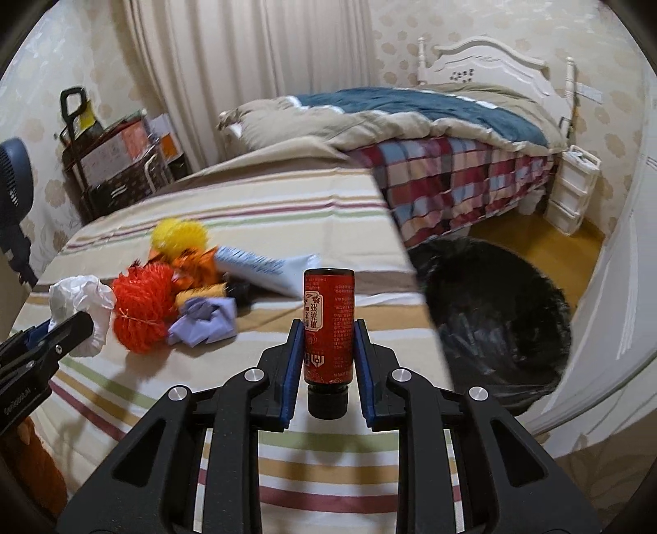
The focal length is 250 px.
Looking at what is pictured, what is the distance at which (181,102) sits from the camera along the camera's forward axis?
1.377m

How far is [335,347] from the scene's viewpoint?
0.341ft

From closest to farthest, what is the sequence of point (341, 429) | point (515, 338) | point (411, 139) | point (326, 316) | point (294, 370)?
point (294, 370), point (326, 316), point (341, 429), point (515, 338), point (411, 139)

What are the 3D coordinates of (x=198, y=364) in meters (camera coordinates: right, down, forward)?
(-0.103, 0.079, 0.169)

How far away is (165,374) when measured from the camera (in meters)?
0.162

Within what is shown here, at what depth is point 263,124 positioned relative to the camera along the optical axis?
0.646 metres

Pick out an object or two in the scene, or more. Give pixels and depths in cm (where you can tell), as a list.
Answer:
- red bottle (329, 321): 10.5 cm
- black bag (499, 316): 34.6 cm
- paper wad (78, 296)
- white tube (267, 269): 20.4 cm
- bed (431, 123): 58.8 cm
- fan (14, 181)

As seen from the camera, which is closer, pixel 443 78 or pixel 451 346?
pixel 451 346

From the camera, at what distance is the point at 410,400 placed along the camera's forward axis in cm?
6.5

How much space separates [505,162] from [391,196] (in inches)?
25.94

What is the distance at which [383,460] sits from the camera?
4.42 inches

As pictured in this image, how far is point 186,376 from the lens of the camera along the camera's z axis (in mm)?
161

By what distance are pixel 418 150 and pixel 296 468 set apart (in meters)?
0.692

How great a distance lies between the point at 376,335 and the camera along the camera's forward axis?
0.178 metres

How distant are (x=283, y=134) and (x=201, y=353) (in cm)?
52.4

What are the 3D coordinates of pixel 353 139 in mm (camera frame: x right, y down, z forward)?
(54, -278, 515)

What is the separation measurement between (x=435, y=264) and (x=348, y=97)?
107.8 centimetres

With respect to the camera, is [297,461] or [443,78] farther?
[443,78]
